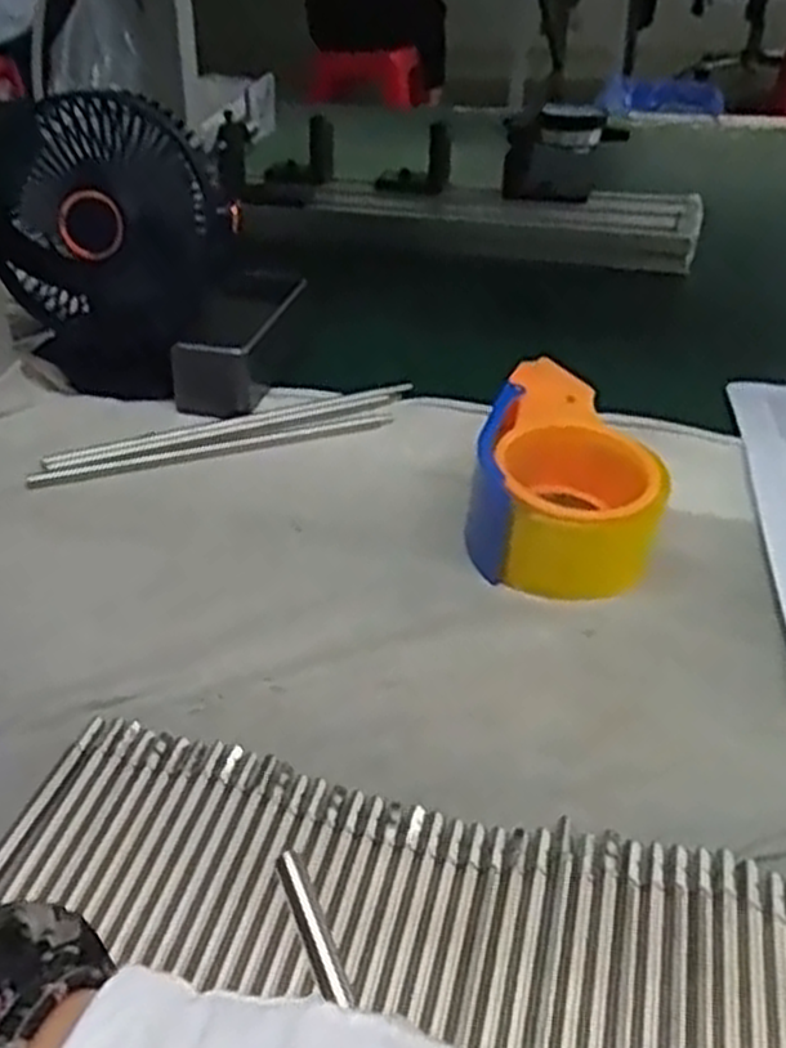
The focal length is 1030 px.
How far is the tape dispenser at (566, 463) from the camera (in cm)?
53.3
